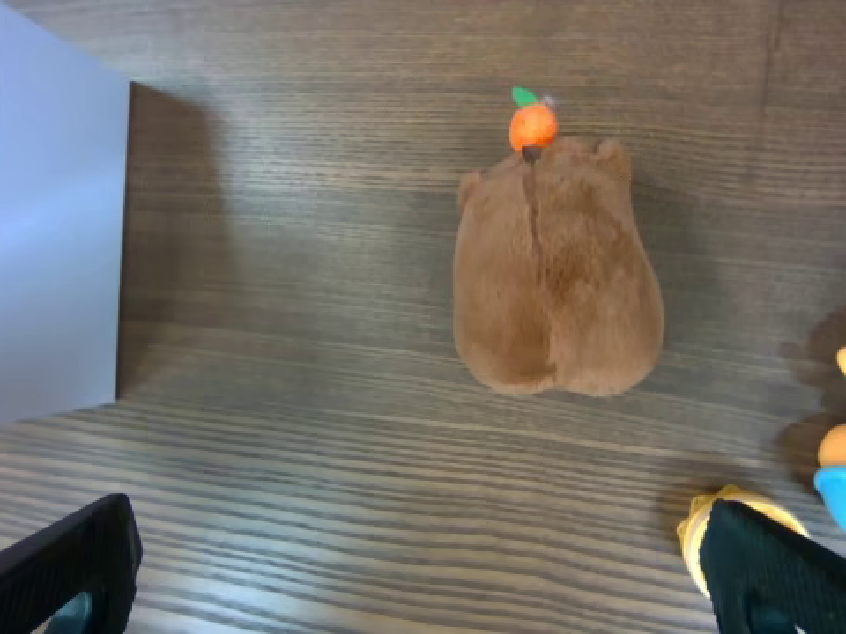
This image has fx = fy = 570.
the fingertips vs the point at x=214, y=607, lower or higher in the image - Higher.
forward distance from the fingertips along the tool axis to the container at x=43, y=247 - 19.0 centimeters.
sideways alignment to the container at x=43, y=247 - 18.6 centimeters to the left.
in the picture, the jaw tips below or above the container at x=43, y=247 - Below.
